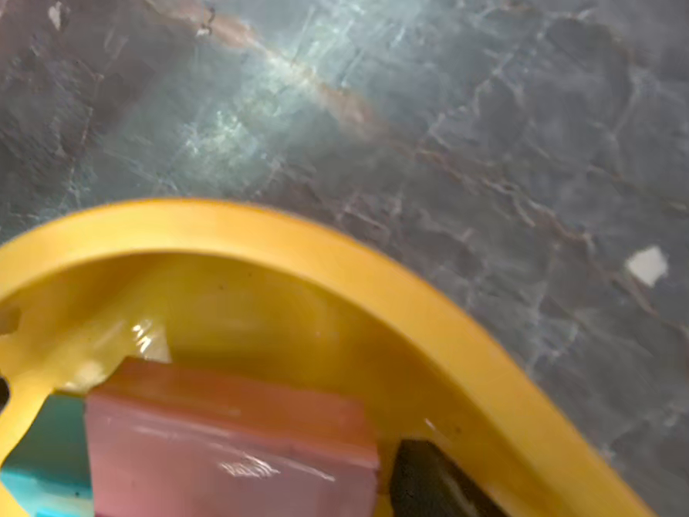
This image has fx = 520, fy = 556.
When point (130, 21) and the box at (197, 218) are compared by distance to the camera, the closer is the box at (197, 218).
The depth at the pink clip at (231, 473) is 9.6 cm.
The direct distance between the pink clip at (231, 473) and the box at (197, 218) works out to 5.4 cm.
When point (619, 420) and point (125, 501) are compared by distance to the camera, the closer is point (125, 501).
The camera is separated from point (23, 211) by 12.0 cm.
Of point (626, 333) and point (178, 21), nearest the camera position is point (178, 21).
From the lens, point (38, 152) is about 11.8 cm away.
